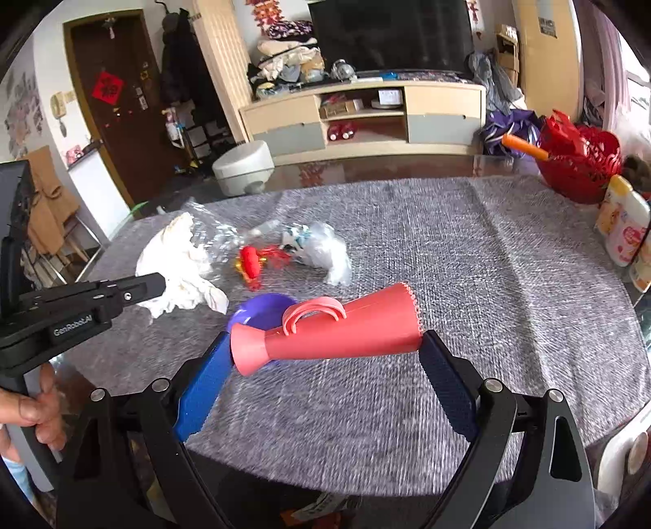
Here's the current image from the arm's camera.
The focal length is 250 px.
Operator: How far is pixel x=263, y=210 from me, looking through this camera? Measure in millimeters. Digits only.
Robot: 388
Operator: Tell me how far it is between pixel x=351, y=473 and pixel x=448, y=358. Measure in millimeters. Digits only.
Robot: 121
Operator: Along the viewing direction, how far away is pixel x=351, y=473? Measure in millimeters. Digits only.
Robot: 130
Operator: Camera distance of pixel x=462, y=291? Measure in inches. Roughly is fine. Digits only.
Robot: 9
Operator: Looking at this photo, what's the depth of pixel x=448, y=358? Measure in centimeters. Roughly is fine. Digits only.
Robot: 8
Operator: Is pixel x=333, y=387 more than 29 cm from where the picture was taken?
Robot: no
